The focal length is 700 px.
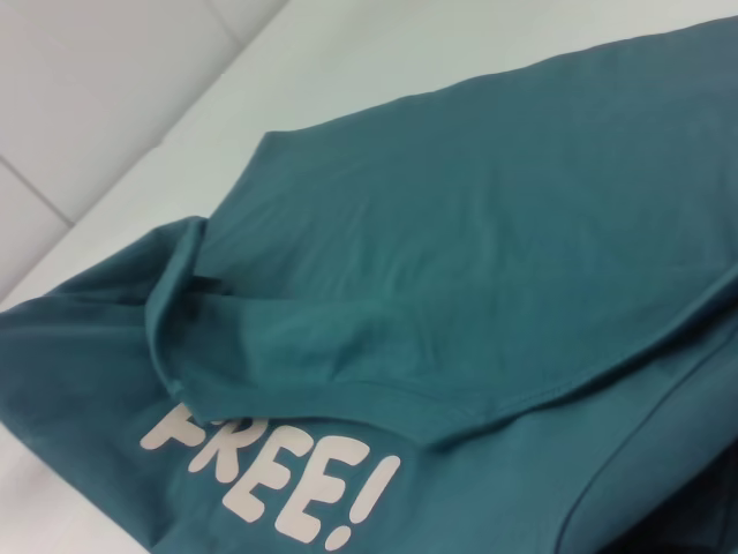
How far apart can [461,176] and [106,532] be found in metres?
0.32

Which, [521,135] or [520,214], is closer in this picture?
[520,214]

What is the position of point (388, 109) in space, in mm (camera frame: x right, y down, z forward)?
(11, -152, 623)

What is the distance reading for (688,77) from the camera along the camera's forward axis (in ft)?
1.37

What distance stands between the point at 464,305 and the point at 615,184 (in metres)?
0.11

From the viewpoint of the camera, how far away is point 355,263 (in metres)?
0.47

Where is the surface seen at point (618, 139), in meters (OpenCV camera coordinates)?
(0.142, -0.082, 0.412)

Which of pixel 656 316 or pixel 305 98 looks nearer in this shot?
pixel 656 316

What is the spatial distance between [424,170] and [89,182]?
2.050 ft

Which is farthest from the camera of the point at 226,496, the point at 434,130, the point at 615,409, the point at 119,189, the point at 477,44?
the point at 119,189

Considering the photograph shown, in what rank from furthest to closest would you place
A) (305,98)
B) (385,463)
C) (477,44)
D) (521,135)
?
(305,98) → (477,44) → (521,135) → (385,463)

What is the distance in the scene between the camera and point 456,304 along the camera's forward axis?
0.39 m

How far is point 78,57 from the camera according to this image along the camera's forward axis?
0.93m

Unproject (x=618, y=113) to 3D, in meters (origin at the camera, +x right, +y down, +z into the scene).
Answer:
(0.149, -0.101, 0.430)

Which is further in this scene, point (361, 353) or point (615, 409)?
point (361, 353)

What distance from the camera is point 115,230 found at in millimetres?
821

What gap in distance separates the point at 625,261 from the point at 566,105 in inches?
6.59

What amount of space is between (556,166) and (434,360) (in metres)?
0.15

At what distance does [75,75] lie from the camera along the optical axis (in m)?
0.94

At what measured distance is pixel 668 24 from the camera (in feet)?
1.55

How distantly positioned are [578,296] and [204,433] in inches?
9.08

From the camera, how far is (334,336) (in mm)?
413

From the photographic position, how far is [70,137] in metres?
0.94
